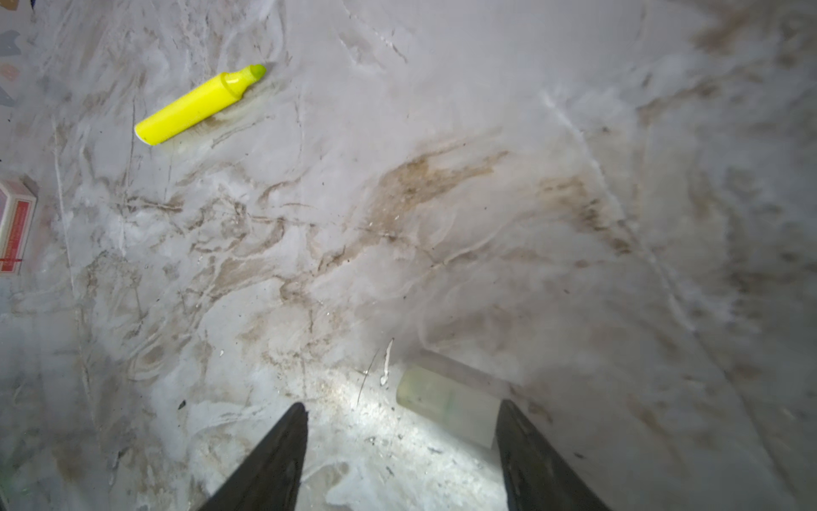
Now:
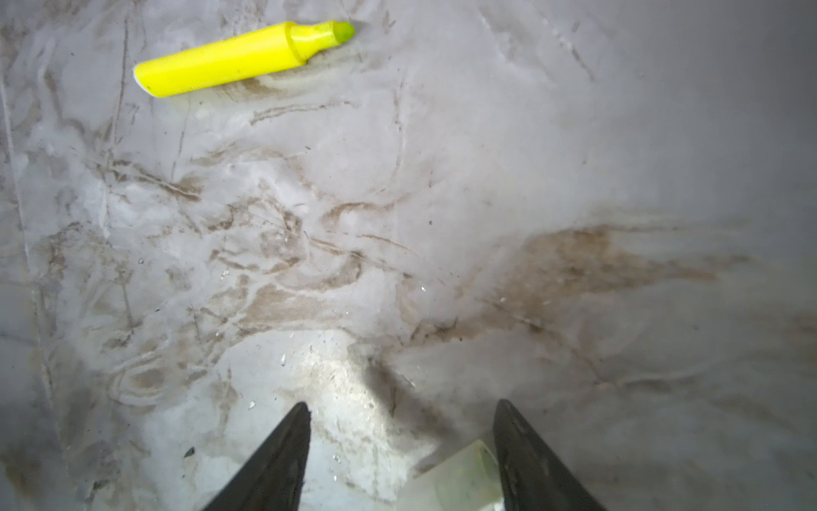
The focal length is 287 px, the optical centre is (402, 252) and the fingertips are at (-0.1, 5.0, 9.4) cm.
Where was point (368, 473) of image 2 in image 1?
[299, 381]
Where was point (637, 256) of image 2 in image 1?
[445, 169]
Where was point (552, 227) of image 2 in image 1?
[394, 165]
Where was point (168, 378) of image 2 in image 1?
[166, 350]
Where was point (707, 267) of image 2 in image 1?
[486, 164]
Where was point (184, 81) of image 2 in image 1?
[166, 129]
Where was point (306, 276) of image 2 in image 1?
[251, 244]
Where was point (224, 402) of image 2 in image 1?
[203, 357]
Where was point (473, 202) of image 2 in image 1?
[347, 162]
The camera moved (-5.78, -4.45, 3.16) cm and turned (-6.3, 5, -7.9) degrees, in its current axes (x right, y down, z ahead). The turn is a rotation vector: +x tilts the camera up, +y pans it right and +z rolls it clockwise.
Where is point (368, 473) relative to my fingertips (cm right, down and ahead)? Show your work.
In image 1: (299, 381)
Lens distortion: small
Without the rotation = (299, 381) rotated by (6.3, -5, 7.9) degrees = (260, 332)
Disparity in y = 332 - 473 = -141 px
Pixels from centre = 332 - 252 = 80 px
Depth = (focal length * move down - pixels from centre * move ahead) / disparity = (287 * (-4.45) - 80 * 3.16) / (-141) = (-1277.15 - 252.8) / (-141) = -1529.95 / (-141) = 10.9 cm
Right of the camera ~ -1.3 cm
Down from the camera ~ 7.9 cm
Offset = (right, down, depth) - fingertips = (-1.3, 7.9, 10.9) - (-0.1, 5.0, 9.4) = (-1.2, 2.9, 1.5) cm
Between the fingers? no
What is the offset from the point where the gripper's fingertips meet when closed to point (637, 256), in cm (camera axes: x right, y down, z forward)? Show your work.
In image 1: (445, 169)
Lens distortion: small
Without the rotation = (445, 169) rotated by (6.3, -5, 7.9) degrees = (434, 140)
Disparity in x = 434 - 637 = -203 px
Pixels from centre = 434 - 402 = 32 px
Depth = (focal length * move right - pixels from centre * move ahead) / disparity = (287 * (-5.78) - 32 * 3.16) / (-203) = (-1658.86 - 101.12) / (-203) = -1759.98 / (-203) = 8.7 cm
Right of the camera = (x - centre x) * depth / focal length = (637 - 402) * 8.7 / 287 = 7.1 cm
Down from the camera = (y - centre y) * depth / focal length = (256 - 252) * 8.7 / 287 = 0.1 cm
Offset = (right, down, depth) - fingertips = (7.1, 0.1, 8.7) - (-0.1, 5.0, 9.4) = (7.2, -4.9, -0.7) cm
Between the fingers? no
